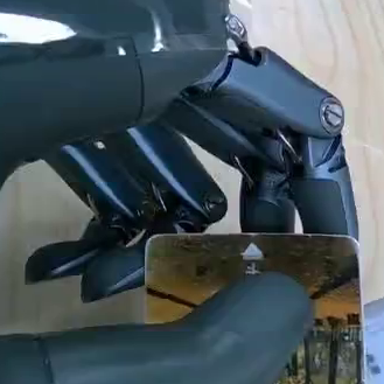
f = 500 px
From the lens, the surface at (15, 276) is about 16.7cm away.
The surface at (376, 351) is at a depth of 13.8cm.
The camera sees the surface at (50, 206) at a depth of 17.9cm.
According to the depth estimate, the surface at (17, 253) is 17.1cm from the camera.
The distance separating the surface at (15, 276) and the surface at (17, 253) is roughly 0.7cm.
